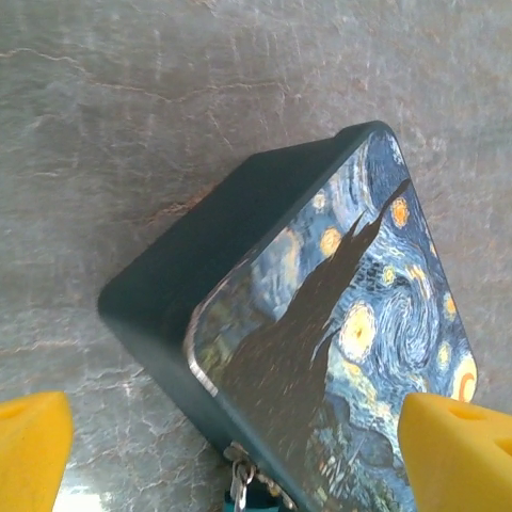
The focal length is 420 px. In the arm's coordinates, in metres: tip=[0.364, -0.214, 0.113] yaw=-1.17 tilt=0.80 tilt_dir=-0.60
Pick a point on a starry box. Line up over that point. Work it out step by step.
Starry box: at (320, 309)
Spot straight below the gripper: (74, 334)
Error right in the image ≈ 0.061 m
Error up in the image ≈ 0.012 m
Image right, in the arm's axes = (cos(yaw), sin(yaw)) = (cos(-1.17), sin(-1.17)) = (0.390, -0.921)
Image up, in the arm's axes = (-sin(yaw), cos(yaw)) = (0.921, 0.390)
Move = error right * image right + error up * image up = 0.061 * (0.390, -0.921) + 0.012 * (0.921, 0.390) = (0.035, -0.052) m
Target = tip + move = (0.364, -0.214) + (0.035, -0.052) = (0.399, -0.266) m
Length of the move = sqrt(0.035^2 + (-0.052)^2) = 0.063 m
Lined up already (within 0.02 m)? 0.063 >= 0.02, so no
